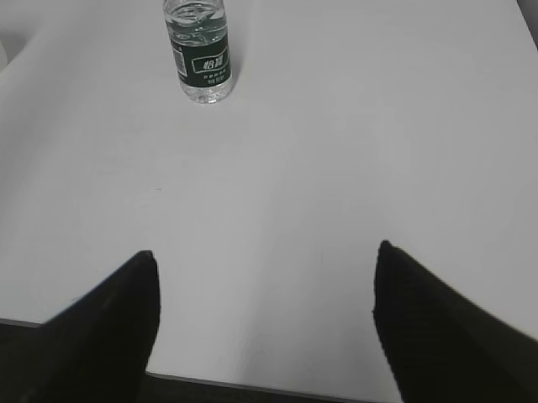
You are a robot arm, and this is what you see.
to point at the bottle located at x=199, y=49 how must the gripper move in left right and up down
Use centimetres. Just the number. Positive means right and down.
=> (-6.1, -2.6)
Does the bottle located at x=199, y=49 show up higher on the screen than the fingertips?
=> yes
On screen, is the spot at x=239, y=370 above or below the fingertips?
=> below
